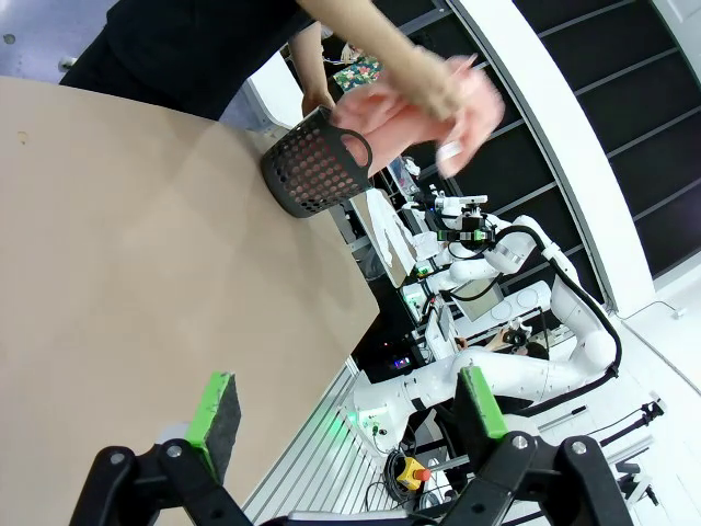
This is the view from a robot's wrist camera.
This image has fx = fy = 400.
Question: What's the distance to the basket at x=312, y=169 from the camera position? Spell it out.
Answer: eighty-four centimetres

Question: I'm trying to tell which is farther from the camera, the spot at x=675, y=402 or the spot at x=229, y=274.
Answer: the spot at x=675, y=402

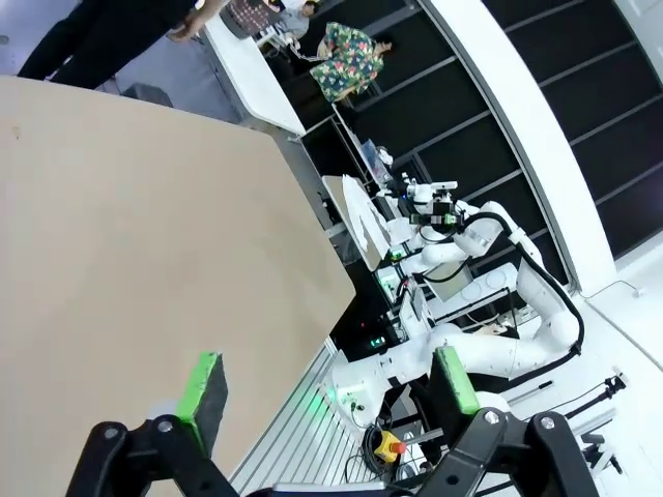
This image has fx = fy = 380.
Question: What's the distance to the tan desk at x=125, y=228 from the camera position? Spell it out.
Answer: forty-five centimetres

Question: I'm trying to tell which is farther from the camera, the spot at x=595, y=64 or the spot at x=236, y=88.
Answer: the spot at x=595, y=64

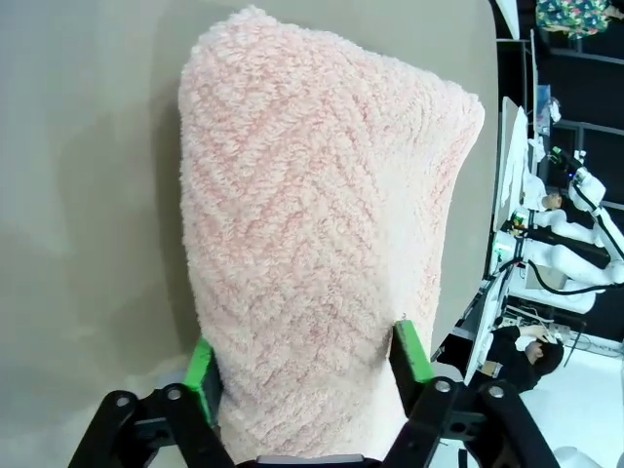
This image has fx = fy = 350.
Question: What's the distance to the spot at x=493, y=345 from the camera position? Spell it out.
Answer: one hundred eighty-seven centimetres

